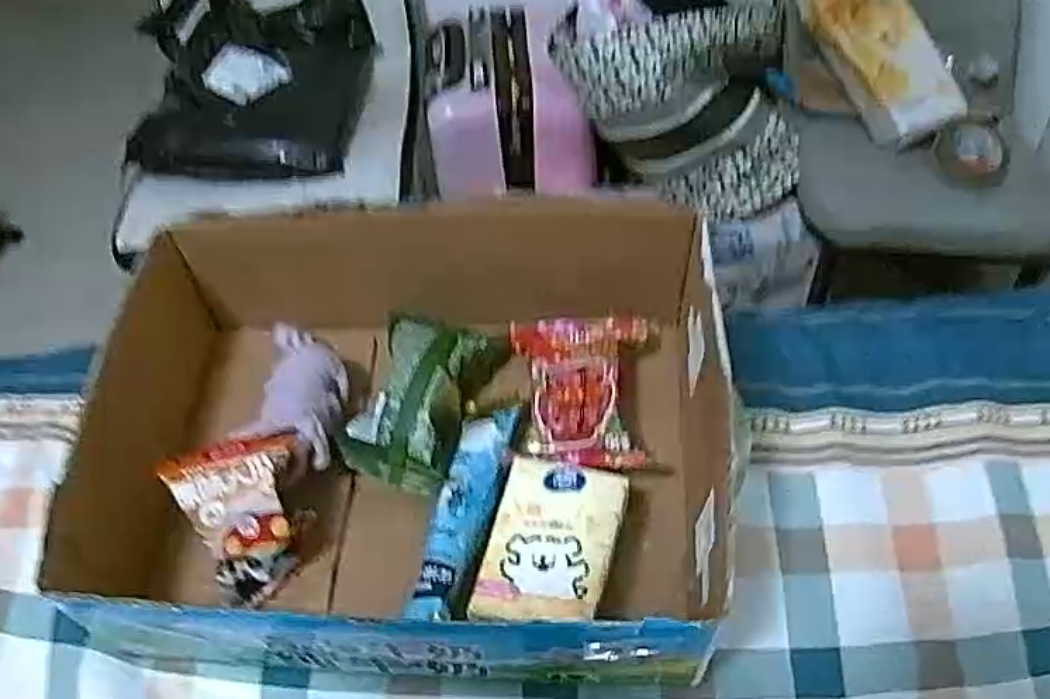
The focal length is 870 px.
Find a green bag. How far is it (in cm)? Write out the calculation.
Pixel: (428, 400)
Endpoints: (382, 482), (454, 328)
Size in the image = sqrt((454 - 382)^2 + (482 - 328)^2) = 170 px
True size: about 10.0 cm
Distance from the camera = focal length * true size / size in the image = 870 * 10.0 / 170 = 51.2 cm
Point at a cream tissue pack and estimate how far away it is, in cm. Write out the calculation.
Pixel: (551, 540)
Endpoints: (491, 530), (611, 567)
Size in the image = sqrt((611 - 491)^2 + (567 - 530)^2) = 126 px
True size: about 6.2 cm
Distance from the camera = focal length * true size / size in the image = 870 * 6.2 / 126 = 42.8 cm
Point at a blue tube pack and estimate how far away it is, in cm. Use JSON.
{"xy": [466, 526], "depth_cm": 46.4}
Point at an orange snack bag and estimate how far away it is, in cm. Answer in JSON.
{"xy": [238, 498], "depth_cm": 43.7}
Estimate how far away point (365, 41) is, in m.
1.176
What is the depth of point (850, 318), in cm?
55.8
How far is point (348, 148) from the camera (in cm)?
112.4
